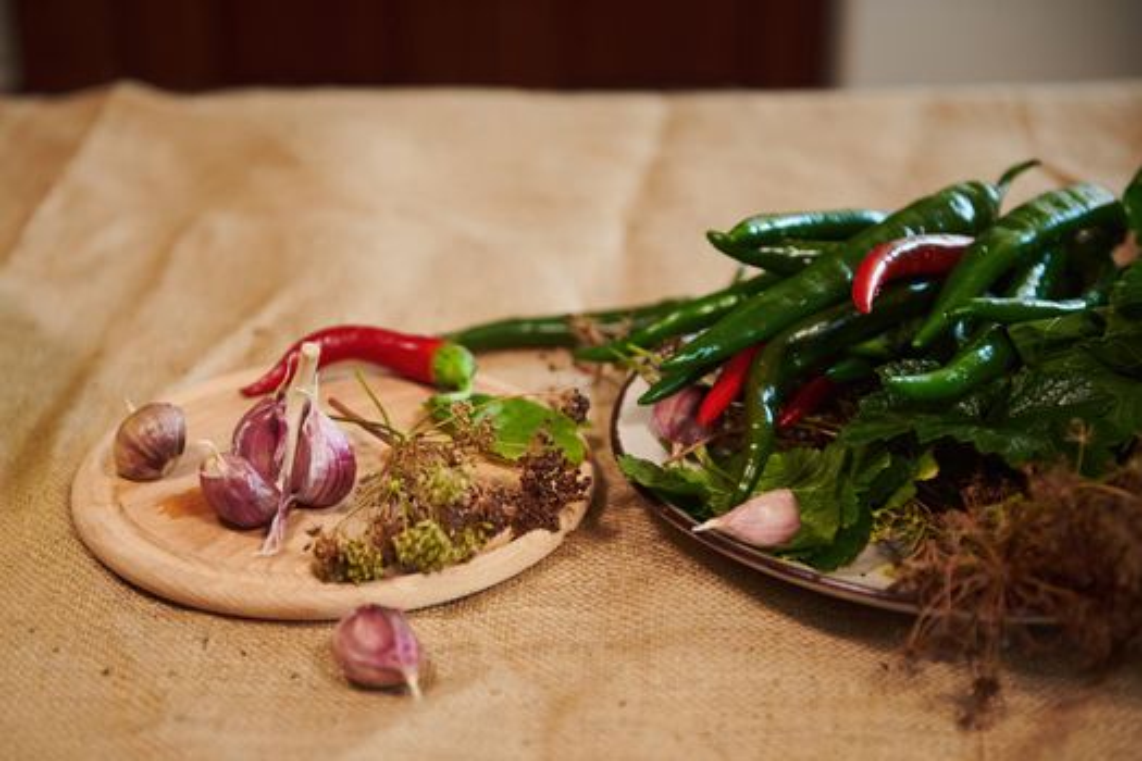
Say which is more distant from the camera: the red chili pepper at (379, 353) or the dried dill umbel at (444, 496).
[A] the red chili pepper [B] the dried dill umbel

A

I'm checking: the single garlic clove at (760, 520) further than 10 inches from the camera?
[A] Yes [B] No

A

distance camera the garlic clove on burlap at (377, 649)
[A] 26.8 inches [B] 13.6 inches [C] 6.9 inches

A

